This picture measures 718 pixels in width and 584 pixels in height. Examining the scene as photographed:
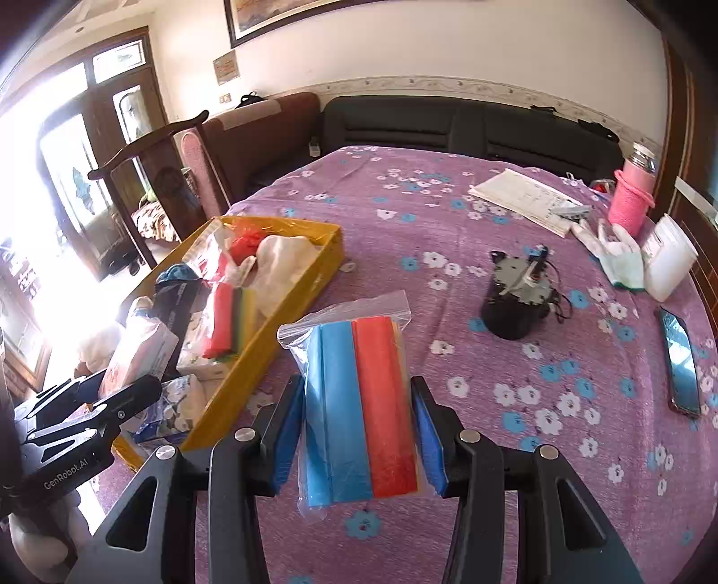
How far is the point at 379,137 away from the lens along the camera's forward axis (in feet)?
4.44

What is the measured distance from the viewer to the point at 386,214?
14.73 inches

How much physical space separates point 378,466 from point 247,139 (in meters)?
1.58

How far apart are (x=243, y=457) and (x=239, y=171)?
152.6 centimetres

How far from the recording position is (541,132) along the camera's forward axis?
0.94 m

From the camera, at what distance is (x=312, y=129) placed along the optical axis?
1546 mm

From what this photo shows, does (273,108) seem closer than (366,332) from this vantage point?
No

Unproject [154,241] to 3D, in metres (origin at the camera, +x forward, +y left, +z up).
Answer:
(2.158, 1.995, 0.683)

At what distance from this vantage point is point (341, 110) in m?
1.37

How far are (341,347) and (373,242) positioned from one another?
25.0 cm

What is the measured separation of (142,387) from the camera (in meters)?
0.13

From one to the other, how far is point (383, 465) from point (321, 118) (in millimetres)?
1869

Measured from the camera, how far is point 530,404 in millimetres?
183

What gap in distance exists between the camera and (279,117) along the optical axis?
131.3 cm

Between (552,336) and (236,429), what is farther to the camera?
(552,336)

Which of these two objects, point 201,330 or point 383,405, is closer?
point 383,405

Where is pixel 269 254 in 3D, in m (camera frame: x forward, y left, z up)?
(0.299, 0.098, 0.063)

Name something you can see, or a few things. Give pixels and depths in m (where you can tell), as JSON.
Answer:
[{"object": "tray", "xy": [288, 323]}, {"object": "purple flowered counter", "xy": [515, 359], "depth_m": 0.213}]
